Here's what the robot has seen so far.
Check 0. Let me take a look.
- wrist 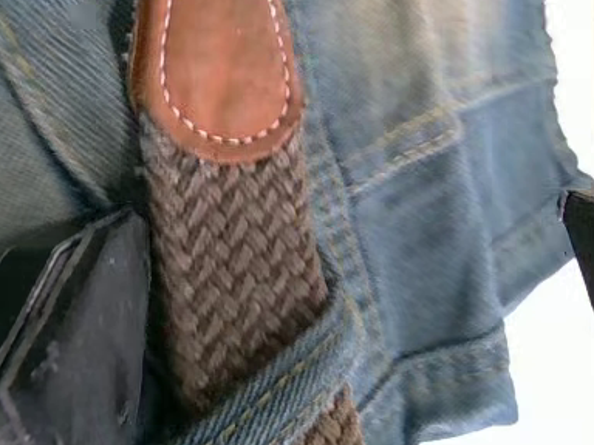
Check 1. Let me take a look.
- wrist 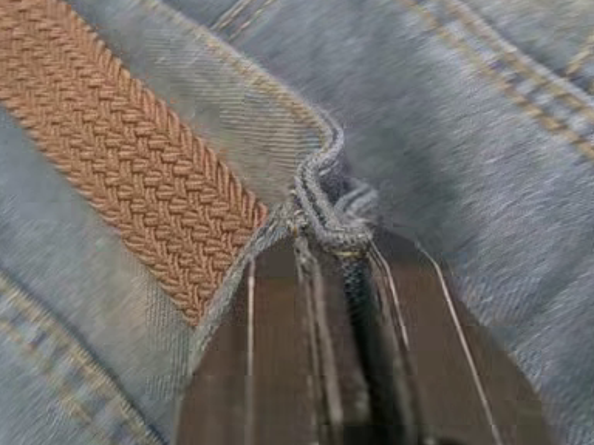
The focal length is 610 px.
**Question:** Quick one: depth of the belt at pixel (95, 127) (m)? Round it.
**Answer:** 0.12 meters

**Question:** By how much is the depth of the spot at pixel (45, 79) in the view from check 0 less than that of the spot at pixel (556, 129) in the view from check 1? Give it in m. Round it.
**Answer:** 0.03 meters

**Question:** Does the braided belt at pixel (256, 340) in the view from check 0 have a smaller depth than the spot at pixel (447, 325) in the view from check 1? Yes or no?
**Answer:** no

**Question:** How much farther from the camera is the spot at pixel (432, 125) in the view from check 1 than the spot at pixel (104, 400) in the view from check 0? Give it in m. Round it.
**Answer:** 0.05 meters

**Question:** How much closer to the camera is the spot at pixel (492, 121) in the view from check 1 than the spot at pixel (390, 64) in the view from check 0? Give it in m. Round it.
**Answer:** 0.03 meters

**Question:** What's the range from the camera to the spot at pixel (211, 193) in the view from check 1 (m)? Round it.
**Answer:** 0.10 meters

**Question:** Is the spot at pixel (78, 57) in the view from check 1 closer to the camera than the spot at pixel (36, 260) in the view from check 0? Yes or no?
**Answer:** no

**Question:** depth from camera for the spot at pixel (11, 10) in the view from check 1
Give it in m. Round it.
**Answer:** 0.13 meters

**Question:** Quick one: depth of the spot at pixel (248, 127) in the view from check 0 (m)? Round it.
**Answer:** 0.10 meters

